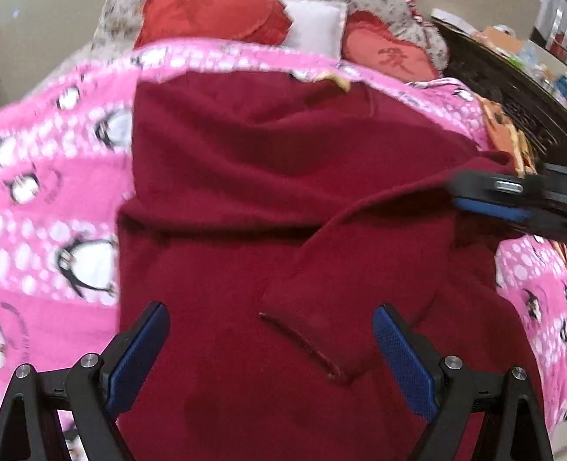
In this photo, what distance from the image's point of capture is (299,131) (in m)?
0.216

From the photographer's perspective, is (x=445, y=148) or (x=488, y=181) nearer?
(x=488, y=181)

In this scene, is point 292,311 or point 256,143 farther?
point 256,143

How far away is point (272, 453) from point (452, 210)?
0.678 feet

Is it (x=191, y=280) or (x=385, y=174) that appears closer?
(x=191, y=280)

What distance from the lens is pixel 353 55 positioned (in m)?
0.717

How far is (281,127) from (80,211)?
18.4 centimetres

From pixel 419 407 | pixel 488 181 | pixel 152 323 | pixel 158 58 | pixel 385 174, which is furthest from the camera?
pixel 158 58

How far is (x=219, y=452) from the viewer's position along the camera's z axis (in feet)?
0.348

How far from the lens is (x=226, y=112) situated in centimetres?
21.0

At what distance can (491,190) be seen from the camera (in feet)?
0.406

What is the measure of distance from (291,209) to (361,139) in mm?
106

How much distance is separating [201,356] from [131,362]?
76 mm

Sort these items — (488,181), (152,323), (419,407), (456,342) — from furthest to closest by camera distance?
1. (456,342)
2. (488,181)
3. (152,323)
4. (419,407)

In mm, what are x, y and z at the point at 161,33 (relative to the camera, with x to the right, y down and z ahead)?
(-307, -512, 496)

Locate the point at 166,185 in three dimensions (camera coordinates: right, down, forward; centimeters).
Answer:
(-8.7, -3.4, 18.4)

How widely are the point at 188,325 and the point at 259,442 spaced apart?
8.3 centimetres

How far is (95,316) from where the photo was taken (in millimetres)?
139

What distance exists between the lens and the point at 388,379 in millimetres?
144

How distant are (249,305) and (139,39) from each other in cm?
80.5

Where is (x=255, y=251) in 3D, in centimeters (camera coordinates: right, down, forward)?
(-1.9, 1.5, 18.4)

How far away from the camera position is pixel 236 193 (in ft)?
0.620

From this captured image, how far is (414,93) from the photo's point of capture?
0.401 metres
